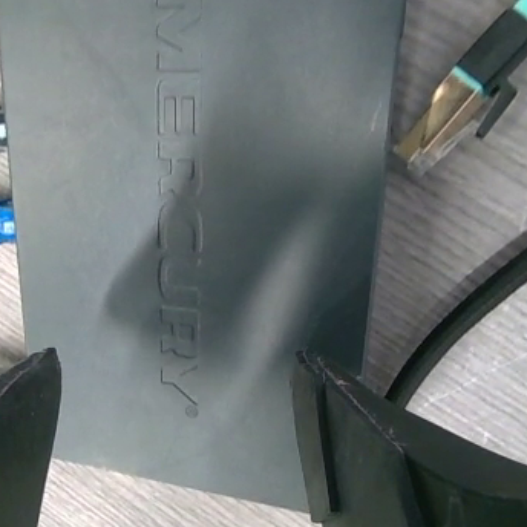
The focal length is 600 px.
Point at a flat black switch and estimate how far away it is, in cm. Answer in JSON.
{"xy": [201, 206], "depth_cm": 15.0}
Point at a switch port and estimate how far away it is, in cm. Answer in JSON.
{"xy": [9, 130], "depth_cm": 16.2}
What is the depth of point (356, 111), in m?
0.133
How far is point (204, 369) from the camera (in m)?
0.164
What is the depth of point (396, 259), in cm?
16.4
